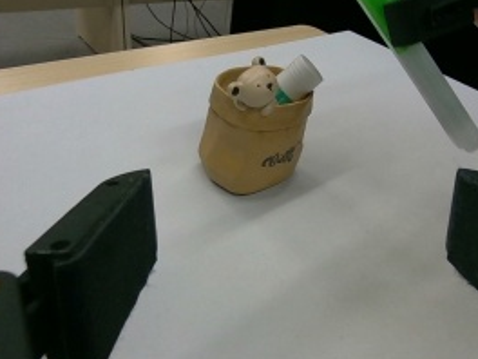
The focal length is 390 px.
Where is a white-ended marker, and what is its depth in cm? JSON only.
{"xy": [301, 78], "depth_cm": 28.7}
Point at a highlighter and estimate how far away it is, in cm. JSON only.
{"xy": [435, 95], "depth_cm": 21.9}
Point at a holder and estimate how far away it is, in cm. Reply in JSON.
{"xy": [256, 144], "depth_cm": 27.9}
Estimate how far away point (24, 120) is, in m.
0.340
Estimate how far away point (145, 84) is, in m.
0.425
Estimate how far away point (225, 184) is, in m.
0.299
